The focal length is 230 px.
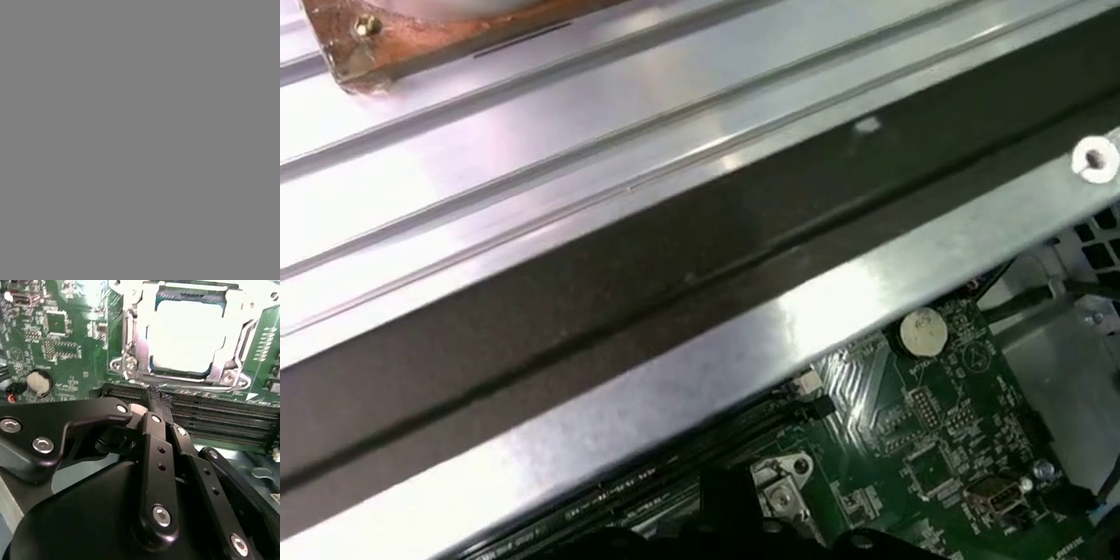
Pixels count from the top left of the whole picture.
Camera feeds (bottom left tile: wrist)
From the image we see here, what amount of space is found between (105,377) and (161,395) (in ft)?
0.173

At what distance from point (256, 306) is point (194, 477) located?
0.111 meters

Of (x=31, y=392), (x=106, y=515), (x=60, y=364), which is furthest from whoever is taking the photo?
(x=31, y=392)

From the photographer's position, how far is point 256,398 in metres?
0.172

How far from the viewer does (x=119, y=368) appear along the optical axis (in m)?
0.176

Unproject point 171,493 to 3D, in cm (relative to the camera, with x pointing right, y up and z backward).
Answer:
(1.0, -2.3, -7.2)

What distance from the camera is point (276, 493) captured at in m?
0.171

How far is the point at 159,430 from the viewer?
10.9 cm

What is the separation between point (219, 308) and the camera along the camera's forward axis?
13.6 centimetres

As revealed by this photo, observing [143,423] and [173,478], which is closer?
[173,478]

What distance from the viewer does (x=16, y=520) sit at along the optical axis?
62 mm

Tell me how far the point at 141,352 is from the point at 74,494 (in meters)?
0.118

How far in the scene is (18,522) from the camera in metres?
0.061

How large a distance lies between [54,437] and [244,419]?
0.152 m

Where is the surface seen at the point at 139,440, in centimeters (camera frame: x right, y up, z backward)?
(0.0, -0.9, -10.3)

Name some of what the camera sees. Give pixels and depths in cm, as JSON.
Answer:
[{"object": "silvery cpu cover", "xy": [126, 338], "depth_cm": 15.8}]

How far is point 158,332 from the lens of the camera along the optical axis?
14.9 centimetres

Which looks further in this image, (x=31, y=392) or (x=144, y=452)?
(x=31, y=392)
